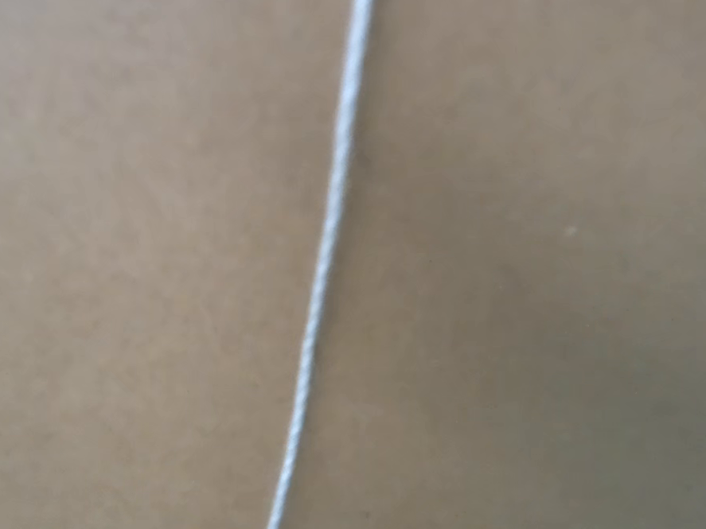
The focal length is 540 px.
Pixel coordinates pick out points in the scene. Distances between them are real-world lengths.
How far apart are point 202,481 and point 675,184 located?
0.074 metres

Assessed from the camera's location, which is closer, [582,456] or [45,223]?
[45,223]

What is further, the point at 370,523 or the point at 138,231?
the point at 370,523

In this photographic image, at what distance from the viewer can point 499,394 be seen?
0.260 ft

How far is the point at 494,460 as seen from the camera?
85 mm

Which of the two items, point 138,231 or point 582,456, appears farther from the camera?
point 582,456

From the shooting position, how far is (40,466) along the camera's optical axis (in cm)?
7.5

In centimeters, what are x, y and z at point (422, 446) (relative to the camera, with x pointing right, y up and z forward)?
(1.0, -2.7, 8.2)

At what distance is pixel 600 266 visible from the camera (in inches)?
2.81

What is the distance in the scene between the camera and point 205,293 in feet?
0.215

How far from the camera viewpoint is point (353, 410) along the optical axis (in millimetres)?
77

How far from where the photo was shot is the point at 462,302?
7.1 centimetres

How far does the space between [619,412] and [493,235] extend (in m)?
0.037

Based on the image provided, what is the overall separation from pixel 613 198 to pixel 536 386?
27mm

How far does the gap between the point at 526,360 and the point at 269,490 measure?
4.4 cm

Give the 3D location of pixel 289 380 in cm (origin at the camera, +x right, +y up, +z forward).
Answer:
(-0.9, -1.5, 7.3)

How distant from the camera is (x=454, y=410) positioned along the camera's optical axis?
0.260 feet

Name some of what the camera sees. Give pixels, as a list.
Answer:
- thin white string (323, 272)
